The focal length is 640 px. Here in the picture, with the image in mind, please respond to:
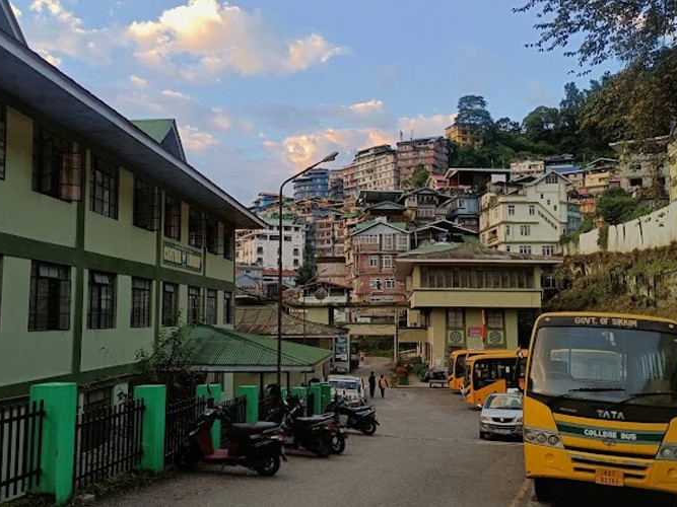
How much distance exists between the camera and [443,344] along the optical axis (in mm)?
45949

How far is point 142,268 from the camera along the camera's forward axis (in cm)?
1792

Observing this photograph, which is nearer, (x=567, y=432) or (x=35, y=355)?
(x=567, y=432)

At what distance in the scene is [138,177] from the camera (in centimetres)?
1759

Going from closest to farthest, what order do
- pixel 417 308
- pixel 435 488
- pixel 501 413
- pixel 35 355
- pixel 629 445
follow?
pixel 629 445 < pixel 435 488 < pixel 35 355 < pixel 501 413 < pixel 417 308

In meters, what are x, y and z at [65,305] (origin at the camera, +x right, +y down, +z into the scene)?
(-5.89, 1.13, 13.79)

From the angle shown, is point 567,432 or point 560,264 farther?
point 560,264

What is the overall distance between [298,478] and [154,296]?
32.9 feet

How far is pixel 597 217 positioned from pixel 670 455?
58209mm

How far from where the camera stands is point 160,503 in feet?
26.6

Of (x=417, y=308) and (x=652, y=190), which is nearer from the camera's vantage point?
(x=652, y=190)

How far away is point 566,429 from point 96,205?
11.7 metres

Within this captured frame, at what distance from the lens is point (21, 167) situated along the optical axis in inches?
478

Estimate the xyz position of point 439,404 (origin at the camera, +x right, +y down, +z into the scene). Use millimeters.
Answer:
(5347, 7942, 33811)

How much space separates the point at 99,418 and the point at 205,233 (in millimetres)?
15393

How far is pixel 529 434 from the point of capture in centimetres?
840

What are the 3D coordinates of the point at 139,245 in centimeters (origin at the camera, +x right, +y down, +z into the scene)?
(-551, -21, 1774)

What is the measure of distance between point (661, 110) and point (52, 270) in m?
12.6

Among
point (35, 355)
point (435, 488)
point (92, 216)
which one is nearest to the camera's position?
point (435, 488)

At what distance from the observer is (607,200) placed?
61739 mm

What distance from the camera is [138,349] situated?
58.1 ft

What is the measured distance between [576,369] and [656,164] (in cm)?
679

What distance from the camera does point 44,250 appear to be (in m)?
12.9
